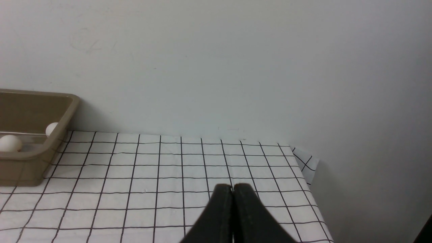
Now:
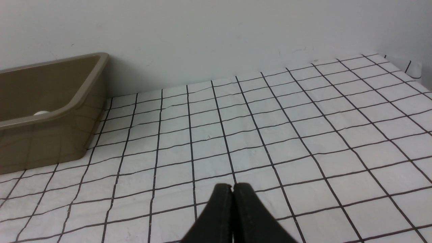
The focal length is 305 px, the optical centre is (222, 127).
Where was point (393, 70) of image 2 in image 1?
[293, 165]
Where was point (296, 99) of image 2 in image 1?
[218, 172]
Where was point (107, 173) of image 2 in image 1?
[57, 206]
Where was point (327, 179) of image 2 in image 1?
out of view
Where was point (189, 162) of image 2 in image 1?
[124, 210]
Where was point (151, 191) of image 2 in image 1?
[89, 229]
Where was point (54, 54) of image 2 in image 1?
[32, 86]
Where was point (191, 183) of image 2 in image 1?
[121, 229]
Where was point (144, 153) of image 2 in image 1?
[90, 193]
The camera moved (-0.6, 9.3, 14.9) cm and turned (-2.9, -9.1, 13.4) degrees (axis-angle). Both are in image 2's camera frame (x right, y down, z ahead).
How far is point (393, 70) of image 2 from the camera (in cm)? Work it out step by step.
Match in image 1: (293, 165)
Lens distortion: small
With the camera's turn undone = (293, 165) rotated by (2.9, 9.1, -13.4) degrees = (351, 127)
Parallax in y = 127 - 70 = 57 px
Pixels from centre = 127 - 127 = 0 px
Depth = (focal length × move down - pixels from centre × move ahead) / parallax = (305 × 9.3 - 0 × 14.9) / 57 = (2836.5 - 0) / 57 = 2836.5 / 57 = 49.8 cm
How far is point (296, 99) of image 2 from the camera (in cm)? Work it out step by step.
Match in image 1: (218, 172)
Lens distortion: small
With the camera's turn undone = (218, 172) rotated by (2.9, 9.1, -13.4) degrees = (275, 151)
Parallax in y = 151 - 99 = 52 px
Pixels from centre = 151 - 127 = 24 px
Depth = (focal length × move down - pixels from centre × move ahead) / parallax = (305 × 9.3 - 24 × 14.9) / 52 = (2836.5 - 357.6) / 52 = 2478.9 / 52 = 47.7 cm
